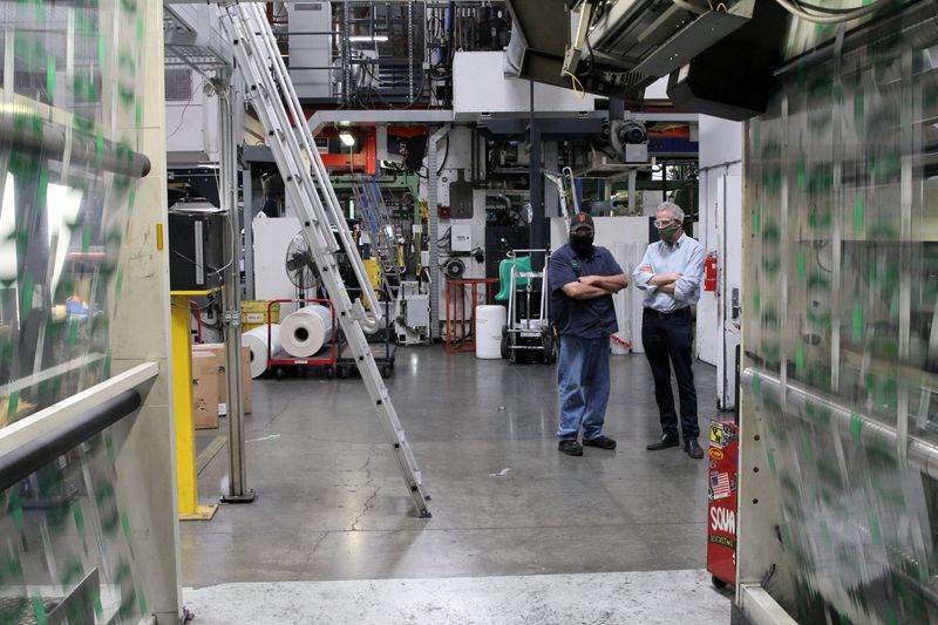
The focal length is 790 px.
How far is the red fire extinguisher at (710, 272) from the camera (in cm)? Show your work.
Edges: (711, 253), (709, 291)
Real span ≈ 35.8 cm
Span in pixels = √((711 − 709)² + (291 − 253)²) = 38 px
Depth = focal length × real span / span in pixels = 790 × 35.8 / 38 = 744.3 cm
